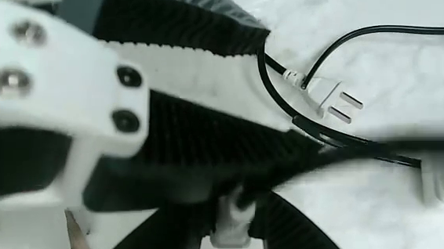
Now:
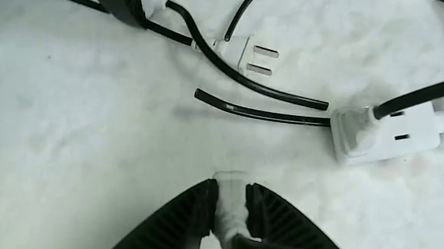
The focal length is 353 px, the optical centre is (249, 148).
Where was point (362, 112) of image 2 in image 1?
out of view
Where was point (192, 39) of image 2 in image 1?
[285, 69]
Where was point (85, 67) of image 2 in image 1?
[189, 86]
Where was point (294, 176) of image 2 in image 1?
[379, 213]
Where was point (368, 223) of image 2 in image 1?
out of view
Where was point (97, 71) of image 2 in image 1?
[199, 90]
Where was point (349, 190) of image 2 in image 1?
[435, 235]
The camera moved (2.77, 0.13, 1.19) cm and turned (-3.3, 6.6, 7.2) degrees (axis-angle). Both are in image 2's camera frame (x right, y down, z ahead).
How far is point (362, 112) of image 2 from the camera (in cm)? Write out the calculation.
In image 1: out of view, so can't triangulate
Depth by eye ≈ 15.7 cm
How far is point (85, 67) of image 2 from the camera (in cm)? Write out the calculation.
In image 1: (189, 86)
Lens distortion: small
Corrected for the turn = (189, 86) rotated by (3.3, -6.6, -7.2) degrees = (136, 74)
Disparity in x = 136 − 85 = 51 px
Pixels from centre = 136 − 249 = -113 px
Depth = (focal length × move right − pixels from centre × move ahead) / disparity = (353 × 2.77 − (-113) × 1.19) / 51 = (977.81 − (-134.47)) / 51 = 1112.28 / 51 = 21.8 cm
